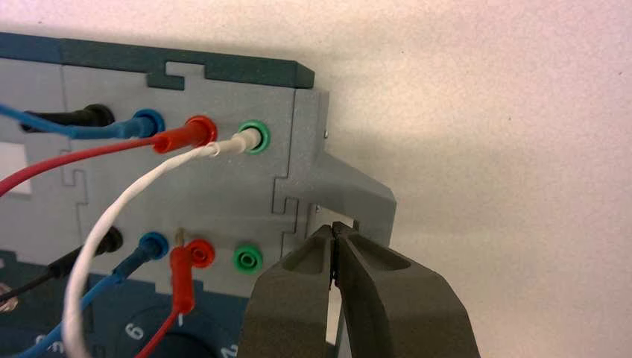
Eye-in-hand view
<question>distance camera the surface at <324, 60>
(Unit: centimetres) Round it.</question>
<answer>21 centimetres</answer>
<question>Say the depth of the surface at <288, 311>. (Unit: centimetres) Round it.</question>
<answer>7 centimetres</answer>
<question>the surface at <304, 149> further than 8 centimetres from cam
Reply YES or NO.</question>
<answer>YES</answer>
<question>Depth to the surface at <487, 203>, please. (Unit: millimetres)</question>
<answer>218 millimetres</answer>
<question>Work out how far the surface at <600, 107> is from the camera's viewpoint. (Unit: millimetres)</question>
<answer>195 millimetres</answer>
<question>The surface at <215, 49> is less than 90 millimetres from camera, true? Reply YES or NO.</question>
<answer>NO</answer>
